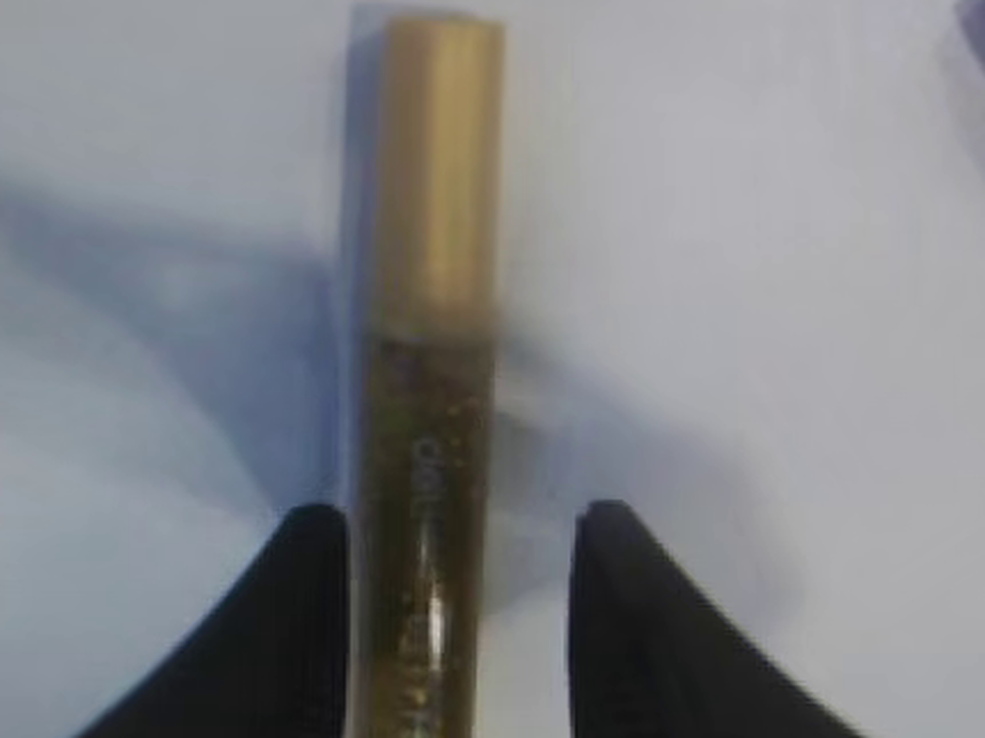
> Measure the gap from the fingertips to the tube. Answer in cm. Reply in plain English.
About 2.5 cm from the tube.
